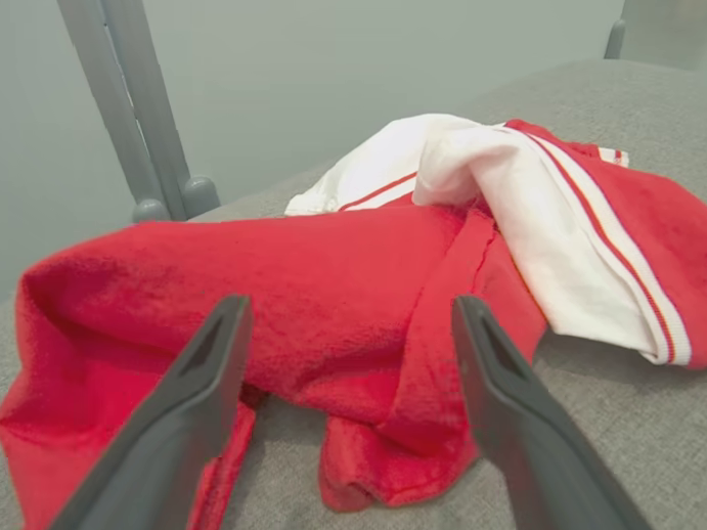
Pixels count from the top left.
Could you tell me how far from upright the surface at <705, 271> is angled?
About 54 deg.
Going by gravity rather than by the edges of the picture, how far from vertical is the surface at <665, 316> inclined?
About 64 deg.
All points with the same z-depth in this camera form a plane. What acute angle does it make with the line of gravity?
About 37 deg.
